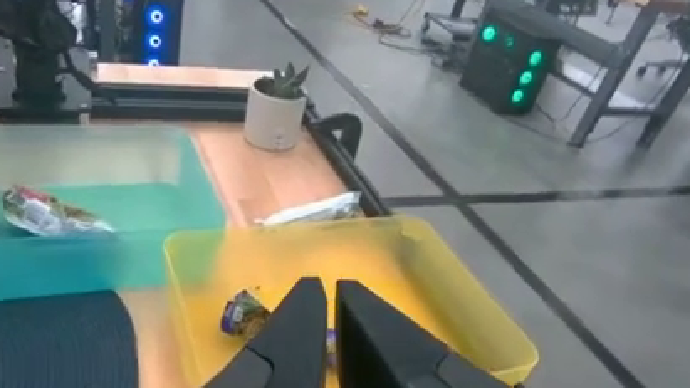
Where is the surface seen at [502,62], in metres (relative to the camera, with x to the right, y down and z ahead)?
(0.977, -0.822, 3.625)

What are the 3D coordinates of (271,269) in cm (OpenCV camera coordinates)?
(-7.0, 7.0, 49.6)

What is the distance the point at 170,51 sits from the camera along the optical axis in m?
2.743

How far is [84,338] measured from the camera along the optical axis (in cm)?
39.5

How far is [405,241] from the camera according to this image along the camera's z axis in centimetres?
54.6

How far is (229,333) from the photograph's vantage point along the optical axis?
43.2cm

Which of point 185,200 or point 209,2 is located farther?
point 209,2

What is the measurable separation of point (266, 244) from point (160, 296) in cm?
10.4

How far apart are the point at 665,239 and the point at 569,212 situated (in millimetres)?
444

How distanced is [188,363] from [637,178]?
10.979ft

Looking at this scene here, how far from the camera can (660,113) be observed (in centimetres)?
373.6

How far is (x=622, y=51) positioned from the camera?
10.208 ft

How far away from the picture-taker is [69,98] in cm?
65.7

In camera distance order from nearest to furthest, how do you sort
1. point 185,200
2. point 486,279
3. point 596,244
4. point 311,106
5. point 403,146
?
point 185,200 → point 311,106 → point 486,279 → point 596,244 → point 403,146

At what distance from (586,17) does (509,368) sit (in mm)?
3955

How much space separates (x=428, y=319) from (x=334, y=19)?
4419 millimetres

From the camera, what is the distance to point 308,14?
4604 mm

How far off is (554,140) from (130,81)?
3.085 meters

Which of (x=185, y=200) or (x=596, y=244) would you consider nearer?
(x=185, y=200)

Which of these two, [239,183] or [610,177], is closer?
[239,183]

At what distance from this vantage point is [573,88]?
11.867 feet

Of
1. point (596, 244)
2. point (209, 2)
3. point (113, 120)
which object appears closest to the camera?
point (113, 120)

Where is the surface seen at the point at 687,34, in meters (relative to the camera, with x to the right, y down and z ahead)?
(2.124, -0.992, 3.749)
